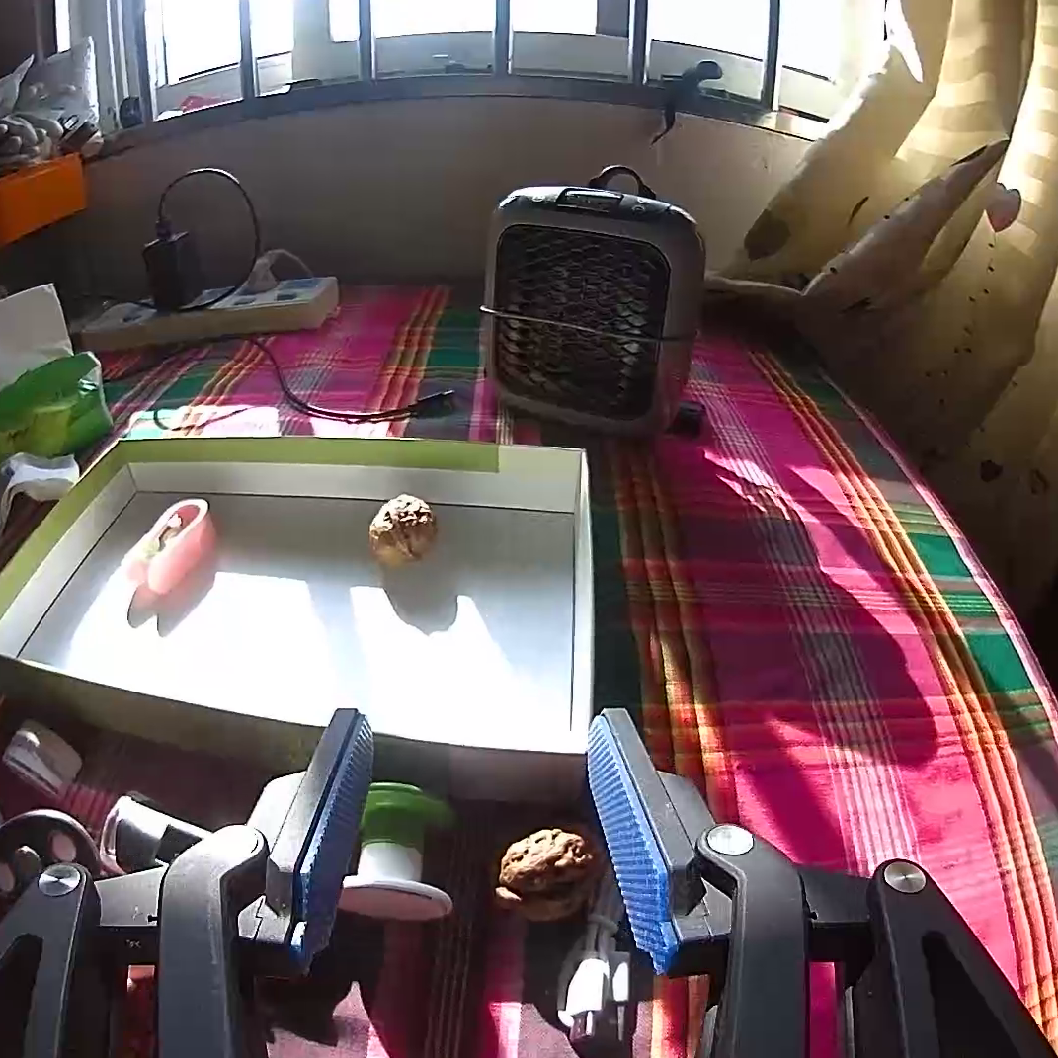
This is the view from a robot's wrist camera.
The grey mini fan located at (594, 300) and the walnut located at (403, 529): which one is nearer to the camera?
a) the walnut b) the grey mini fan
a) the walnut
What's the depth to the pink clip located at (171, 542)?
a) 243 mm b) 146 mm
a) 243 mm
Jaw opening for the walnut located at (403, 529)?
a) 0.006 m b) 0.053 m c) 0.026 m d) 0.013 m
c) 0.026 m
